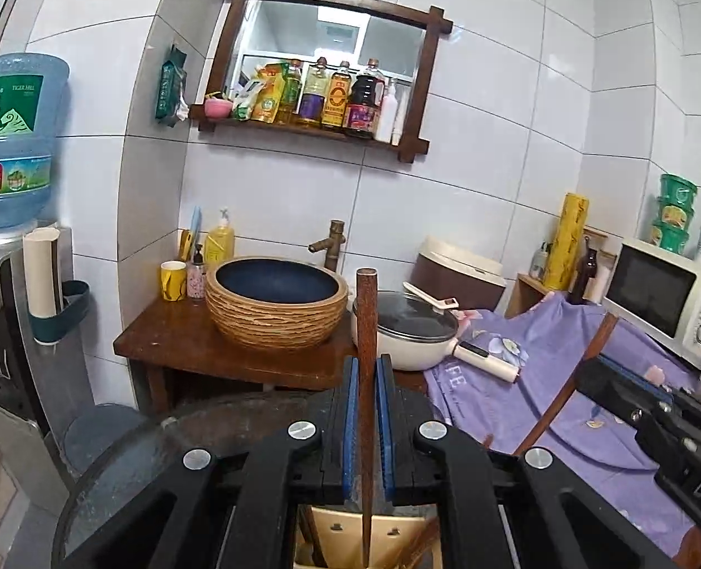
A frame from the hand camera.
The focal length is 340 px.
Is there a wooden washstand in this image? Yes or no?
yes

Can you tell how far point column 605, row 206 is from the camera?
98.2 centimeters

